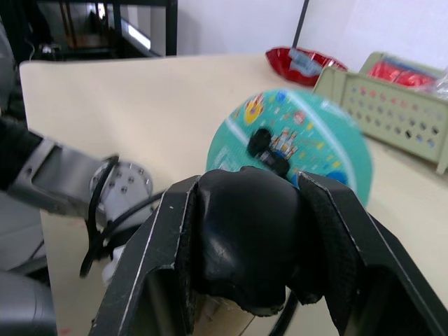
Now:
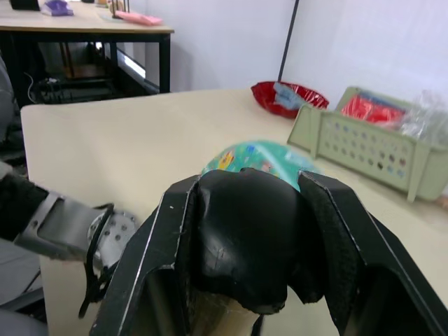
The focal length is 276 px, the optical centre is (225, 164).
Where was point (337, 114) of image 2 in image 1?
[363, 76]
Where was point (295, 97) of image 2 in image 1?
[313, 64]
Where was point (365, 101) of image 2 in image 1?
[390, 67]
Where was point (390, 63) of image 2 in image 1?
[421, 27]
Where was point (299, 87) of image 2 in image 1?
[316, 55]
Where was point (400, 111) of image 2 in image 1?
[430, 78]
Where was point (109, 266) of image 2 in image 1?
[114, 219]
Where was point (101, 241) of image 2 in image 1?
[104, 193]
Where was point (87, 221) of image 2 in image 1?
[88, 172]
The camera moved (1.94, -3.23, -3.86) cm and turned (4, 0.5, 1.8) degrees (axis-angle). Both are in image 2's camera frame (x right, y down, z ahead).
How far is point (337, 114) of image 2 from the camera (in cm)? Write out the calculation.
In image 1: (363, 76)
Lens distortion: small
With the camera's turn undone = (363, 76) rotated by (-4, -0.5, -1.8) degrees = (355, 93)
Parallax in y = 93 − 114 = -21 px
Pixels from centre = 93 − 164 = -71 px
Depth = (focal length × move down − pixels from centre × move ahead) ÷ parallax = (276 × (-3.23) − (-71) × (-3.86)) ÷ (-21) = (-891.48 − 274.06) ÷ (-21) = -1165.54 ÷ (-21) = 55.5 cm
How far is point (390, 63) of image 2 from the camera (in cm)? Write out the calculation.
In image 1: (421, 27)
Lens distortion: small
With the camera's turn undone = (421, 27) rotated by (-4, -0.5, -1.8) degrees = (407, 45)
Parallax in y = 45 − 63 = -18 px
Pixels from centre = 45 − 164 = -119 px
Depth = (focal length × move down − pixels from centre × move ahead) ÷ parallax = (276 × (-3.23) − (-119) × (-3.86)) ÷ (-18) = (-891.48 − 459.34) ÷ (-18) = -1350.82 ÷ (-18) = 75.0 cm
